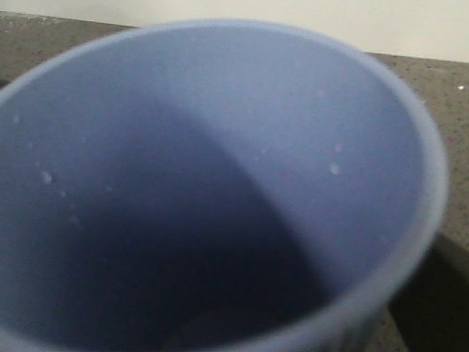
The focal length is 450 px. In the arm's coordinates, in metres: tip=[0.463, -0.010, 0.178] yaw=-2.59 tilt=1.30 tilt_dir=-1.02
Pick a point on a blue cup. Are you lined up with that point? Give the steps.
Blue cup: at (226, 186)
Where the gripper would land if lowered vertically: (240, 342)
Offset right in the image ≈ -0.003 m
Offset up in the image ≈ 0.014 m
Image right, in the arm's axes = (cos(yaw), sin(yaw)) = (cos(-2.59), sin(-2.59)) = (-0.852, -0.524)
Image up, in the arm's axes = (-sin(yaw), cos(yaw)) = (0.524, -0.852)
Move = offset right · image right + offset up · image up = -0.003 · (-0.852, -0.524) + 0.014 · (0.524, -0.852) = (0.010, -0.010) m
Goal = tip + move = (0.463, -0.010) + (0.010, -0.010) = (0.473, -0.020) m
Distance to move = √(0.010² + (-0.010)²) = 0.014 m
Lined up (within 0.02 m)? 0.014 < 0.02, so yes
